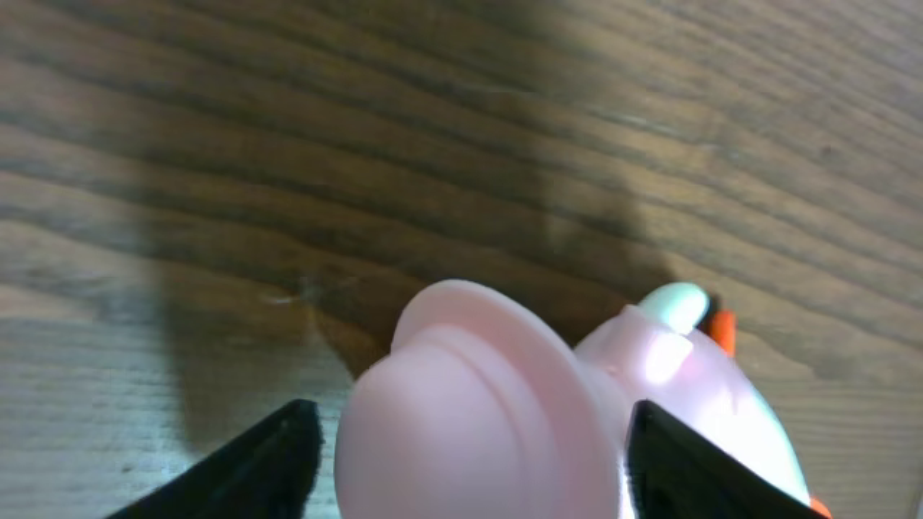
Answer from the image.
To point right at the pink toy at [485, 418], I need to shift 0 cm right and 2 cm up.
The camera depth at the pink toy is 7 cm.
